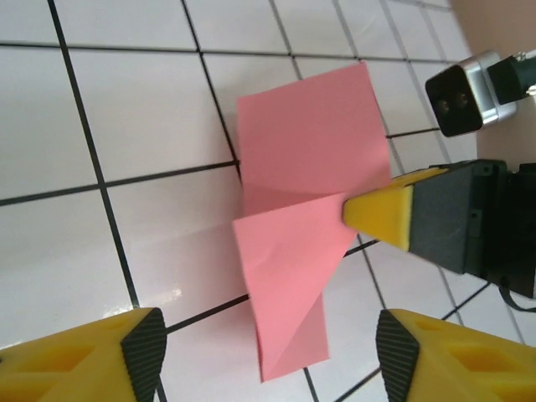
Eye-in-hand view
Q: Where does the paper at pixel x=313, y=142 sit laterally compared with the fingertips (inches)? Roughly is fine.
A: 1 inch right
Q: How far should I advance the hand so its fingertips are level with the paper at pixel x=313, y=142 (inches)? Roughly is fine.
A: Approximately 5 inches
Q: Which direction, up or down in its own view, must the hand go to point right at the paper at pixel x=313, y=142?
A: Up
